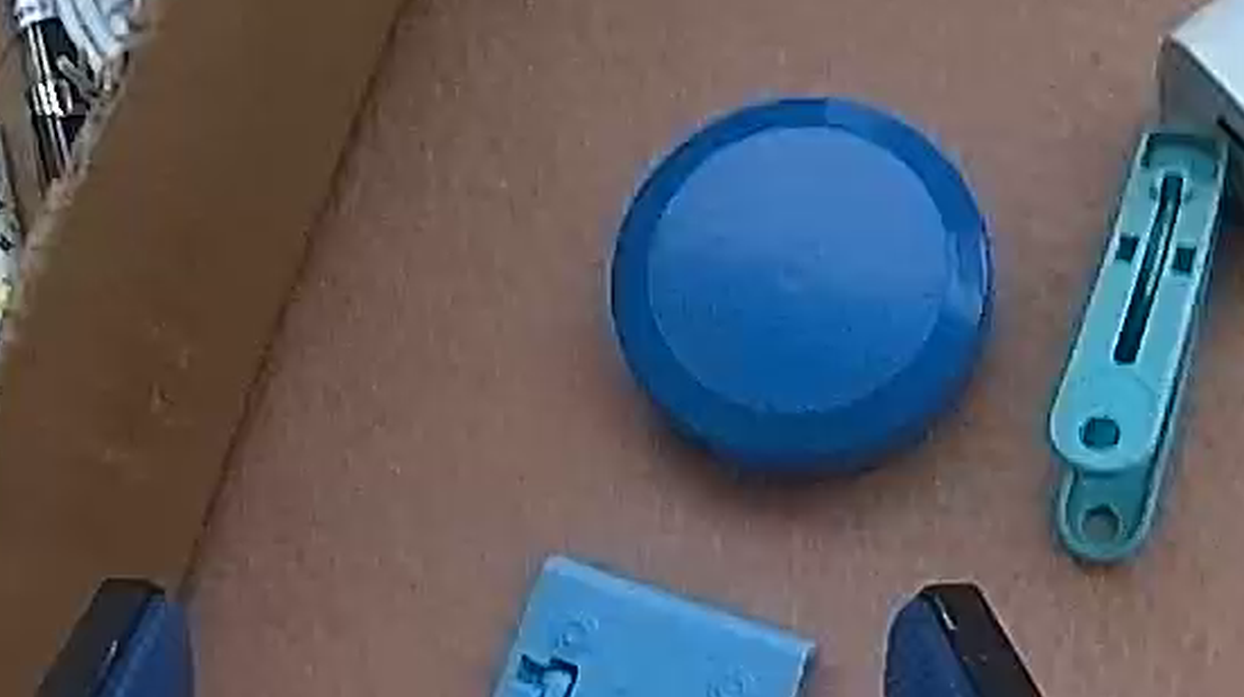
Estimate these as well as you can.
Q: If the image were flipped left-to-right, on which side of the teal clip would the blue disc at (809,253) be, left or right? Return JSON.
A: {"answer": "right"}
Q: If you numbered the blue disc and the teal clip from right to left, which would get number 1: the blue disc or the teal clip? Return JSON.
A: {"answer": "the teal clip"}
